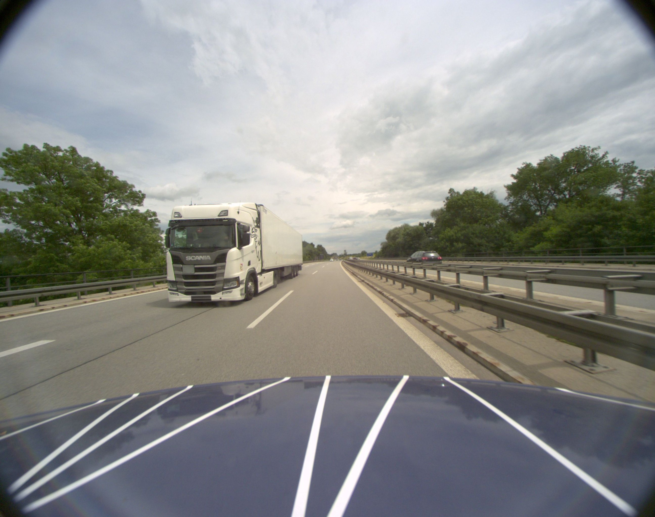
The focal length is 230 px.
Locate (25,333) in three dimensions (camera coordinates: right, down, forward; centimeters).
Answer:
(-745, 177, 564)

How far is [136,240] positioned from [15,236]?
830cm

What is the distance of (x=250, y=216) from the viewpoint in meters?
9.20

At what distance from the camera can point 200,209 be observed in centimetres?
906

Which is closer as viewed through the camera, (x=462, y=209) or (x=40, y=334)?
(x=40, y=334)

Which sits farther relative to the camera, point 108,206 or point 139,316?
point 108,206

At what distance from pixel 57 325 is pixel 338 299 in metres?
8.30

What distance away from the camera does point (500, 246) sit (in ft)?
173

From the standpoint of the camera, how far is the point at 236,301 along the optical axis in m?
7.67

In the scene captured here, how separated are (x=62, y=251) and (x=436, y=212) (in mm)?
79043

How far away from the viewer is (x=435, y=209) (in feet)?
240

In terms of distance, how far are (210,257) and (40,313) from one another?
232 inches

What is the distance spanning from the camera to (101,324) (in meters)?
6.32

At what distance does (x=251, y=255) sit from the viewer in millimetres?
8909

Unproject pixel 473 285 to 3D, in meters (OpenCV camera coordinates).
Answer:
(5.01, 0.84, 7.97)

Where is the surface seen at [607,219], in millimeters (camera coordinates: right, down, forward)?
(26776, -3984, 22096)

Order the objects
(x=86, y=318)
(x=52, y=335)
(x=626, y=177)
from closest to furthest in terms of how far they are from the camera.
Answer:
(x=52, y=335) < (x=86, y=318) < (x=626, y=177)

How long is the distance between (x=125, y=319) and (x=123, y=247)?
21.3 metres

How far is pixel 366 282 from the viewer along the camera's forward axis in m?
13.5

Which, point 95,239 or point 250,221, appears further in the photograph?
point 95,239

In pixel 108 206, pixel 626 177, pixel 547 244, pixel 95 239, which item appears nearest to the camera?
pixel 95 239

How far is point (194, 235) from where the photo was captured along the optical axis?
8922 millimetres

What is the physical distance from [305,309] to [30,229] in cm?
3000
